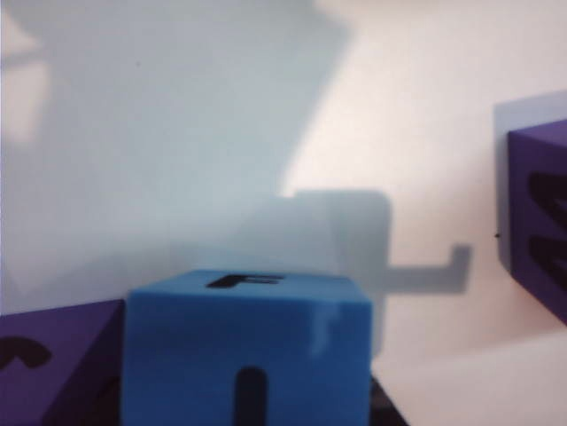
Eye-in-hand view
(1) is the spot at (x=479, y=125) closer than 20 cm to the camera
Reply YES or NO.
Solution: YES
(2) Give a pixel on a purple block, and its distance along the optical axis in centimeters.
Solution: (x=539, y=222), 11 cm
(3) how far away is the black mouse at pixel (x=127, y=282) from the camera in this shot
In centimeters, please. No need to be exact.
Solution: No black mouse in view, so I can't say.
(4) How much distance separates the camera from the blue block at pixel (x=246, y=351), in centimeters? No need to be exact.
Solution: I'd estimate 8 cm.
